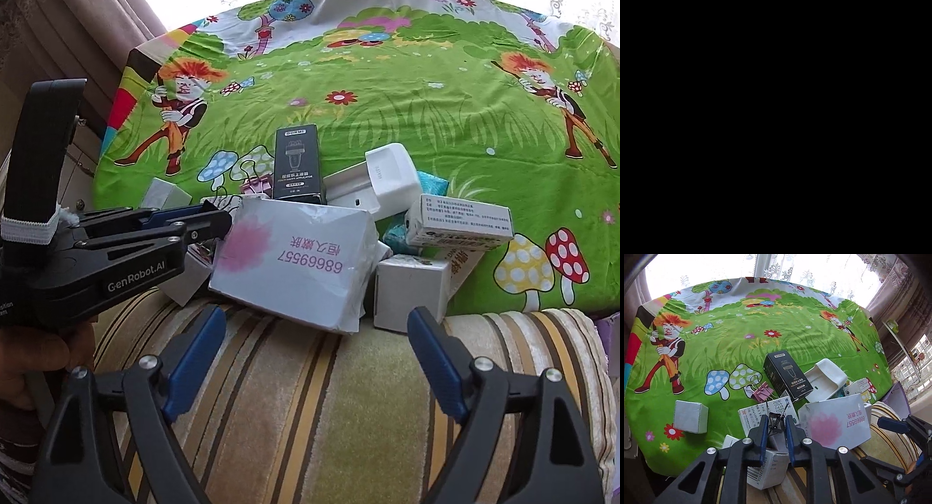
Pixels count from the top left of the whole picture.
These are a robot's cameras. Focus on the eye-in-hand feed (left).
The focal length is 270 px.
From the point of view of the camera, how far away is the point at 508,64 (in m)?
0.265

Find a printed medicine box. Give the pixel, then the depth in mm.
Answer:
[463, 221], 149 mm

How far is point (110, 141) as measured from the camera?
297 millimetres

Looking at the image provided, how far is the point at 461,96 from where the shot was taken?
25.6cm

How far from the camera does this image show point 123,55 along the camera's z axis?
375mm

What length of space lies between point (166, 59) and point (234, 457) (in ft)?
1.835

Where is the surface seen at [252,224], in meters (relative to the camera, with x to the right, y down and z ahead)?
(-0.036, -0.017, 0.165)

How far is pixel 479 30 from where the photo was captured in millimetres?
301

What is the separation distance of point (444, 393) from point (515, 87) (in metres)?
0.408

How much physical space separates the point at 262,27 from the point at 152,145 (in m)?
0.353

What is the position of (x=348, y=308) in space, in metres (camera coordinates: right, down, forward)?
(0.019, 0.027, 0.131)

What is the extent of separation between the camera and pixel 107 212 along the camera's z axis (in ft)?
0.517

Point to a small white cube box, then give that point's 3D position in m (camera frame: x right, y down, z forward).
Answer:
[409,290], at (0.056, 0.022, 0.146)

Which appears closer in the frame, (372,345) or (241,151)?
(372,345)

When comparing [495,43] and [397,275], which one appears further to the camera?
[495,43]

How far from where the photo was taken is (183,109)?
367 mm

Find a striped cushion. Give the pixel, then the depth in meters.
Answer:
(313, 399), 0.120 meters

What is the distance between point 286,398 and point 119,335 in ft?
0.489

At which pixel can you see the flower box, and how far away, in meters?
(295,259), 0.144 meters

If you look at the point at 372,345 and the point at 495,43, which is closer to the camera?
the point at 372,345

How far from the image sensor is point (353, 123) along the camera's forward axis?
0.274 metres
